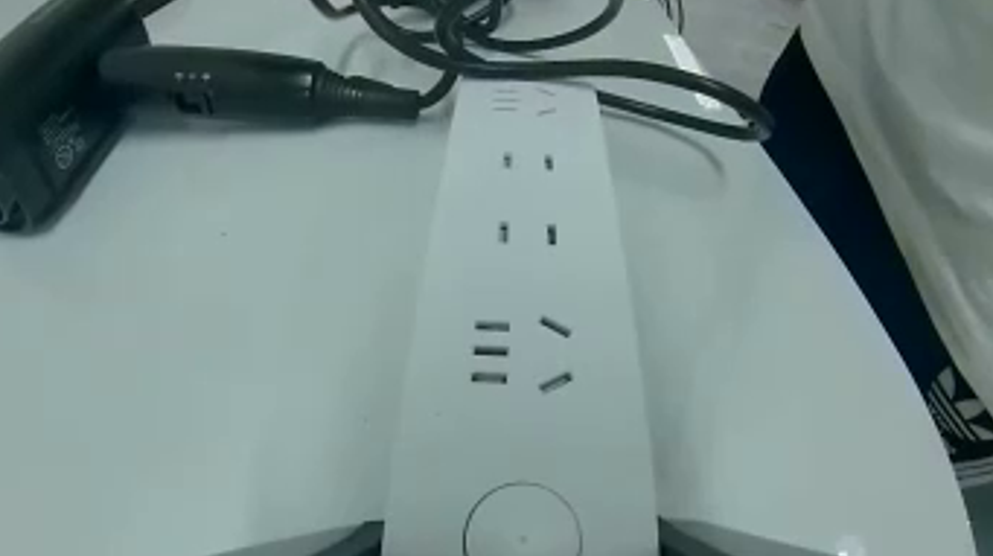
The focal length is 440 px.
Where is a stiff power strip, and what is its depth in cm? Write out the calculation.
Location: (516, 330)
Edge pixels: (397, 435), (650, 458)
Span in the image = √((650 - 397)² + (458 - 435)²) = 254 px
Actual span ≈ 6.3 cm
Distance = focal length · actual span / span in the image = 440 · 6.3 / 254 = 10.9 cm
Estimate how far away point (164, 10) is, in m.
0.262
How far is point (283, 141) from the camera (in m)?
0.178
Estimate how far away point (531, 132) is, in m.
0.146
